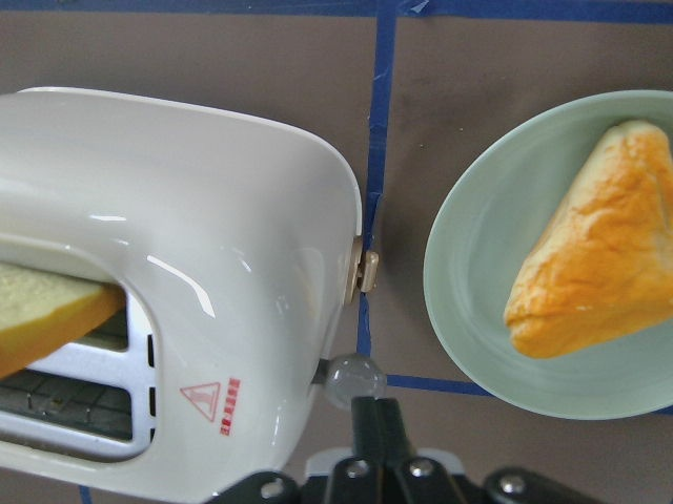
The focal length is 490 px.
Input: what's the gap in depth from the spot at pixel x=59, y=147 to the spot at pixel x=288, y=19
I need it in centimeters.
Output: 8.6 centimetres
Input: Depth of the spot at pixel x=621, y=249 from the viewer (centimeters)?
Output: 23.8 centimetres
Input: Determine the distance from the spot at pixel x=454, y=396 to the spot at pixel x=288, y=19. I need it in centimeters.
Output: 26.3 centimetres
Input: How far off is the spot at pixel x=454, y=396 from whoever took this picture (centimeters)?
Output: 34.0 centimetres
